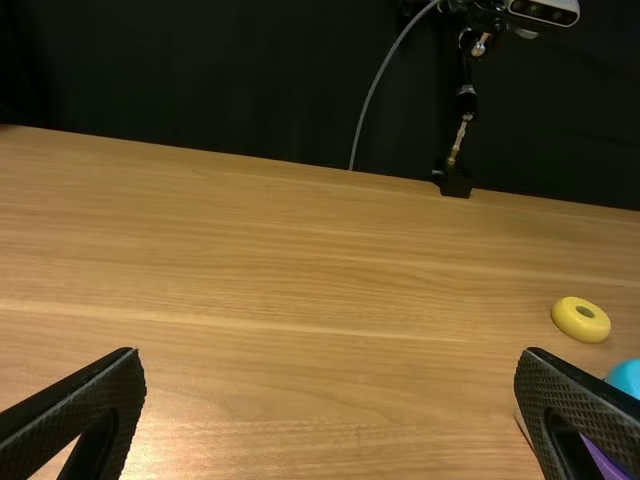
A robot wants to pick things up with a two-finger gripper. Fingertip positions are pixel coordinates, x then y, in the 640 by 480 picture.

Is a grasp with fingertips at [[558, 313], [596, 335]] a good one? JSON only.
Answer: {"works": false, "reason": "too_narrow"}

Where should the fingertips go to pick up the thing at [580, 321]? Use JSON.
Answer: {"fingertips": [[541, 303], [616, 347]]}

